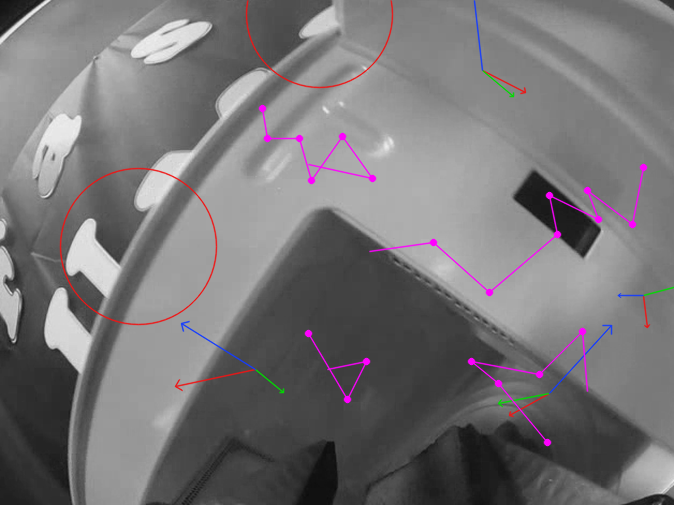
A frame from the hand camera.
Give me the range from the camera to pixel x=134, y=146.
60.7 centimeters.
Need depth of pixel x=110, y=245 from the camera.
58.2 centimeters.
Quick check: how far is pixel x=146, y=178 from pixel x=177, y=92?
22.4 centimeters.
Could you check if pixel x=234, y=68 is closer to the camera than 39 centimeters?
No.
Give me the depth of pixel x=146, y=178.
58.5 centimeters.
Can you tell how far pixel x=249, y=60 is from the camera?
59.3 centimeters.
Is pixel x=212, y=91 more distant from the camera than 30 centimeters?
Yes.
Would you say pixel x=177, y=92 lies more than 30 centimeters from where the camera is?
Yes.
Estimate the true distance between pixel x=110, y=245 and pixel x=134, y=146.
22.9 centimeters.
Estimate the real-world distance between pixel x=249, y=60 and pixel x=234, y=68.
3.3 centimeters.
